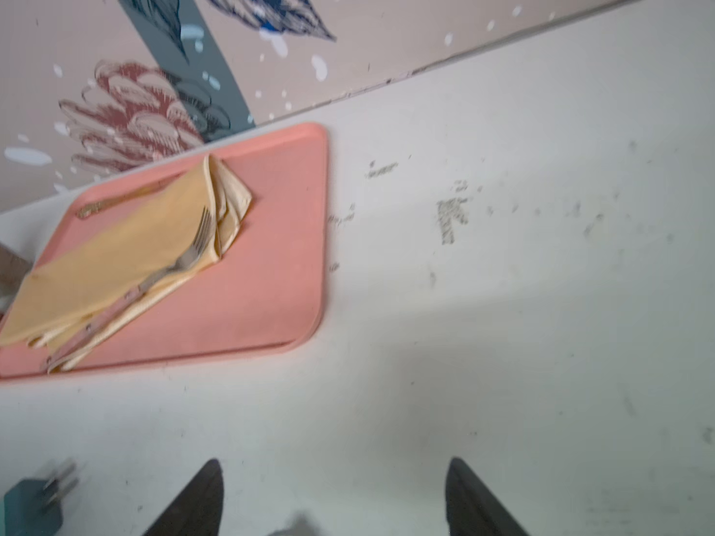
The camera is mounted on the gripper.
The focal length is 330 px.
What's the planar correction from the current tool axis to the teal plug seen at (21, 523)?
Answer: Move the gripper 21.3 cm left and 14.4 cm down.
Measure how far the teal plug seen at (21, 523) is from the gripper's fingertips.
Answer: Estimated at 26.6 cm.
